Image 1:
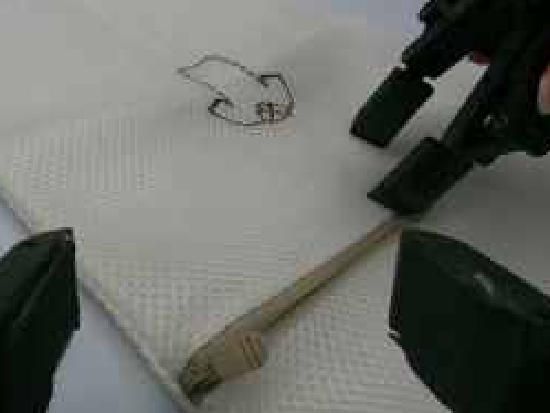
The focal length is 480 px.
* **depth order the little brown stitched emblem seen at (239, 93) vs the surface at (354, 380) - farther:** the little brown stitched emblem seen at (239, 93)
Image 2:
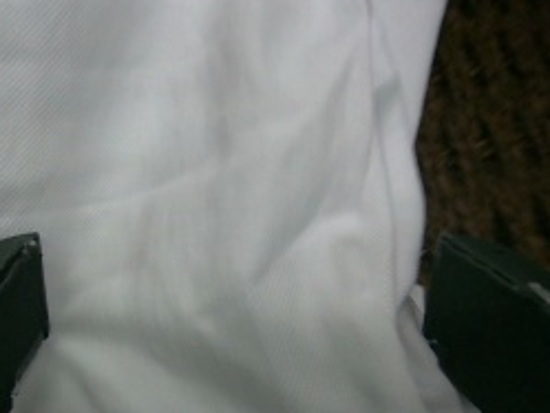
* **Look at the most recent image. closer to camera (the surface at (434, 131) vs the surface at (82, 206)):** the surface at (82, 206)
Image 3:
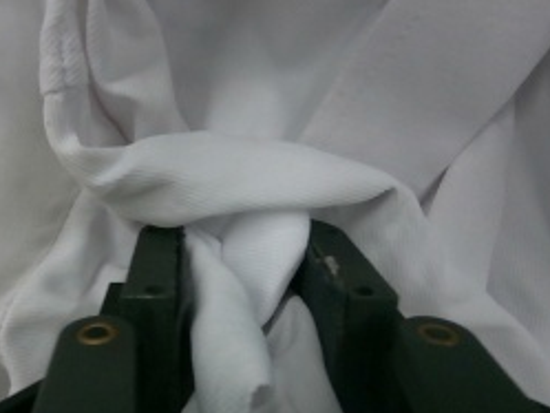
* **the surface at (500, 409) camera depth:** 5.8 centimeters
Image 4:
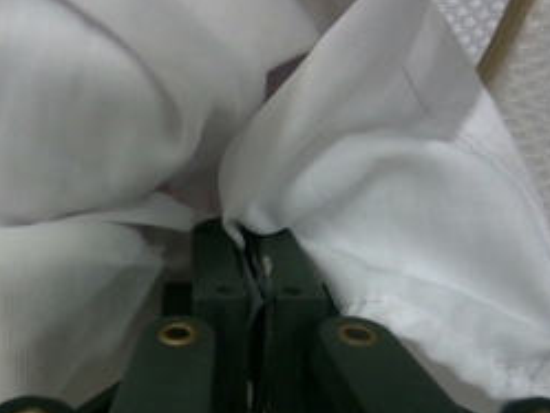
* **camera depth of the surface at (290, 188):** 10.3 centimeters
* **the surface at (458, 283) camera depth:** 11.7 centimeters
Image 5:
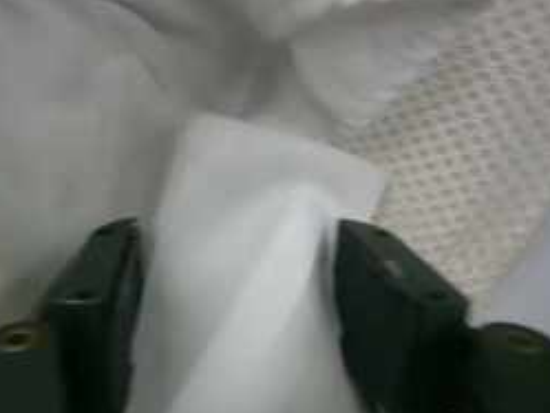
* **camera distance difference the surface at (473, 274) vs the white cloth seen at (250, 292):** 3.6 centimeters
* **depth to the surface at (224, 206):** 10.7 centimeters
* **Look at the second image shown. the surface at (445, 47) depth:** 17.6 centimeters
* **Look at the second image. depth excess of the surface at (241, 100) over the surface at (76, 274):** 3.0 centimeters
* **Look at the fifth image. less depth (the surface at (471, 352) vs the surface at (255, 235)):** the surface at (471, 352)
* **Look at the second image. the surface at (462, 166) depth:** 16.1 centimeters
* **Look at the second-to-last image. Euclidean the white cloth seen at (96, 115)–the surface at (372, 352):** 6.4 centimeters
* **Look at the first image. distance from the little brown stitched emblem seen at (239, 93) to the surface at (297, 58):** 6.9 centimeters
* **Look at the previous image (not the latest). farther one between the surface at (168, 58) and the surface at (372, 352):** the surface at (168, 58)
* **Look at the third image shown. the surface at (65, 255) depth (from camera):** 9.4 centimeters
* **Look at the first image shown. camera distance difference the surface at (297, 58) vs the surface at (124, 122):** 9.9 centimeters
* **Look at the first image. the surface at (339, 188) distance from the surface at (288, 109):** 6.8 centimeters
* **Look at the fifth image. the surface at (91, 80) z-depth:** 12.4 centimeters
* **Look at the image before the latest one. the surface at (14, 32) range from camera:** 8.3 centimeters
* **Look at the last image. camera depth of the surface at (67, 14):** 12.0 centimeters
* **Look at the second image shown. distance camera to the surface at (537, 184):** 16.0 centimeters
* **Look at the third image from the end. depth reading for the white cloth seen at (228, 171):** 9.3 centimeters
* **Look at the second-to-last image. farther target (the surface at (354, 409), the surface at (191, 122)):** the surface at (191, 122)
